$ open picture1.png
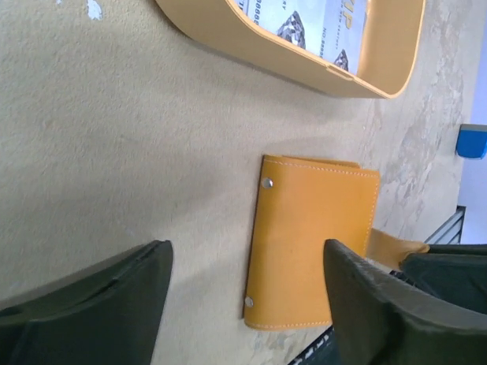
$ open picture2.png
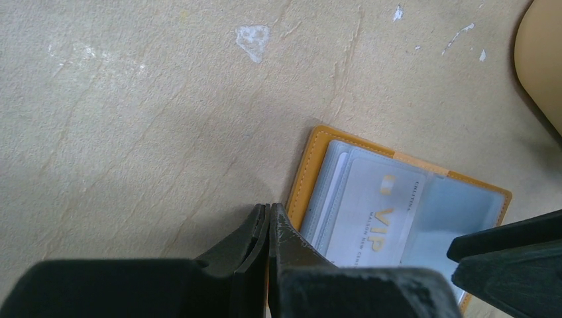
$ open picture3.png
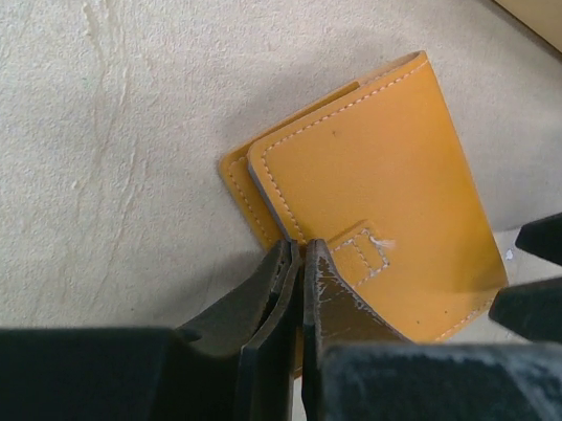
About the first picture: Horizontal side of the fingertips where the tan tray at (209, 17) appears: left
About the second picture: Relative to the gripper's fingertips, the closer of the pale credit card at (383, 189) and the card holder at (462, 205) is the pale credit card.
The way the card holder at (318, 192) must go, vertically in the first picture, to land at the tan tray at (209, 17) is up.
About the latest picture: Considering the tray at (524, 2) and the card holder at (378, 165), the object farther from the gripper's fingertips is the tray.
